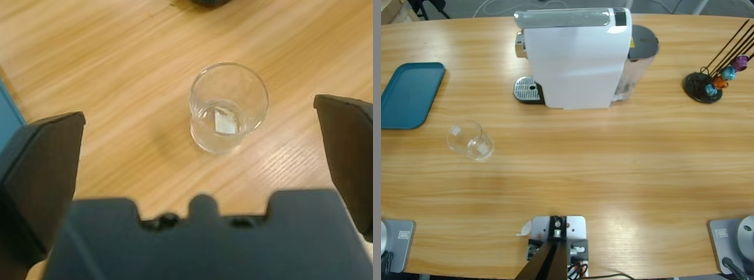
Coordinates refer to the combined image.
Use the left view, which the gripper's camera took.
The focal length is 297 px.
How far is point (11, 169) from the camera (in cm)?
7.6
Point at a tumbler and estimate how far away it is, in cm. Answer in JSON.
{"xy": [229, 108], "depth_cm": 34.8}
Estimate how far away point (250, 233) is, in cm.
5.1
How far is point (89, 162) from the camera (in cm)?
32.4
